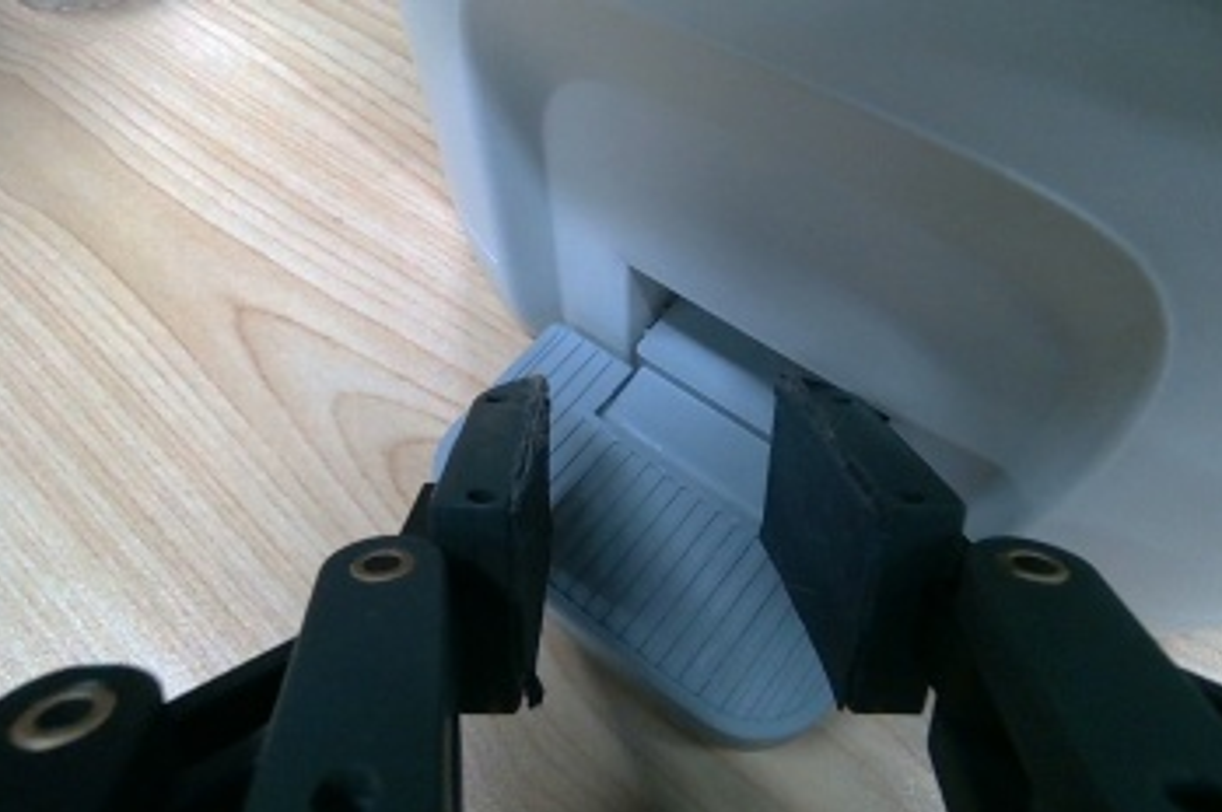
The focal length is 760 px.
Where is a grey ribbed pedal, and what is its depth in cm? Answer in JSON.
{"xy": [667, 593], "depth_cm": 9.5}
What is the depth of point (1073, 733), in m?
0.049
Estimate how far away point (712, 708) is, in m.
0.102
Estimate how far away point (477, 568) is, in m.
0.071
